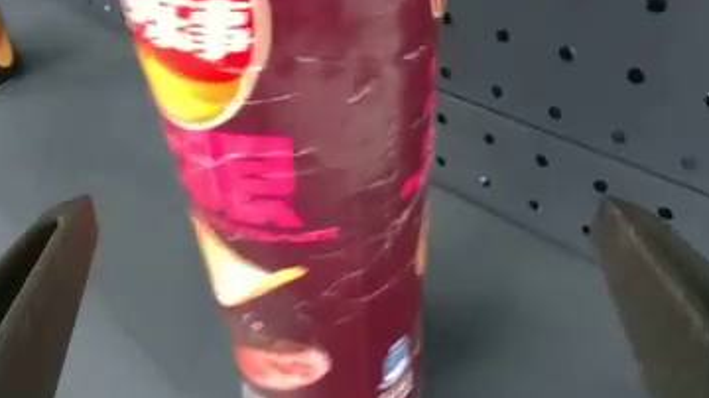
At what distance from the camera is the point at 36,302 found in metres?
0.094

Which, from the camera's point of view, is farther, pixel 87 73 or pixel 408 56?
pixel 87 73

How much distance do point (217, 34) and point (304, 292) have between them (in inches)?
2.78

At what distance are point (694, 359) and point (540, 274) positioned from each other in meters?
0.188

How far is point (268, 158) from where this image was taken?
132mm

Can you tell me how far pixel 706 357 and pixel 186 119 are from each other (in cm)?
10.0

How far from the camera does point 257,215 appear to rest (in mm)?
144

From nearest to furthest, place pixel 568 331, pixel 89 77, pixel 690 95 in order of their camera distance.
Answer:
pixel 690 95 < pixel 568 331 < pixel 89 77

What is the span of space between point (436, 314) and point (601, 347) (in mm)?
64

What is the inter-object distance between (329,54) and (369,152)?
26 mm

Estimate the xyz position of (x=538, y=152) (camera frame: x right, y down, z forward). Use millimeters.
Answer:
(73, -18, 268)

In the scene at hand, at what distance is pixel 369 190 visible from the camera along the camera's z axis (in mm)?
143

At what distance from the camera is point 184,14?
11.3 centimetres

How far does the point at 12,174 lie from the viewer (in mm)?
354

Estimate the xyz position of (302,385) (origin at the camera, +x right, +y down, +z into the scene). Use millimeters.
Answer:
(-15, 56, 192)

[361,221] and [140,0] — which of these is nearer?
[140,0]

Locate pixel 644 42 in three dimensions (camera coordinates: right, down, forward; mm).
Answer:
(91, -49, 218)

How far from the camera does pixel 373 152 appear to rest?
0.136 meters

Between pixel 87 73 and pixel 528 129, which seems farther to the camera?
pixel 87 73

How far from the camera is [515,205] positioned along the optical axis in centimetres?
29.3

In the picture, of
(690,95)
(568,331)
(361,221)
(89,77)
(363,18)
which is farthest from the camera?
(89,77)

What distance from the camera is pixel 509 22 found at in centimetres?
24.7

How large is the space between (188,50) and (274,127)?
21 mm
